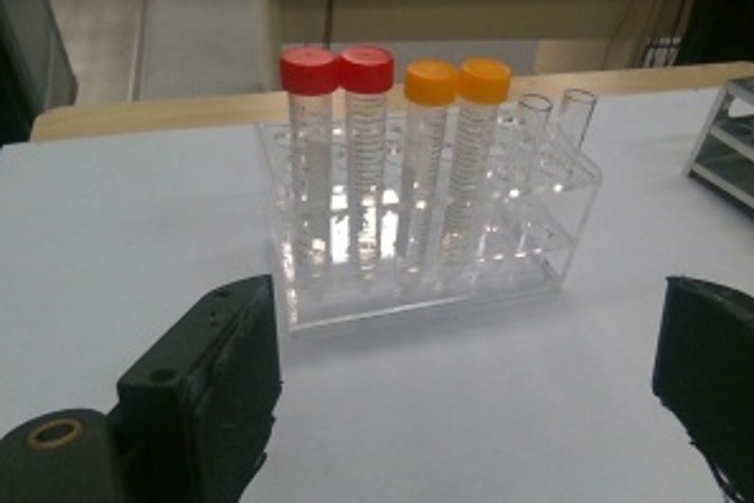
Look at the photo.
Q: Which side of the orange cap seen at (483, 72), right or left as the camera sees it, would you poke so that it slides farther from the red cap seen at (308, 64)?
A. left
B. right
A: A.
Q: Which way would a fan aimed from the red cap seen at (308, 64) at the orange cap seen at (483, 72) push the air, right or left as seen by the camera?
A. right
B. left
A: A.
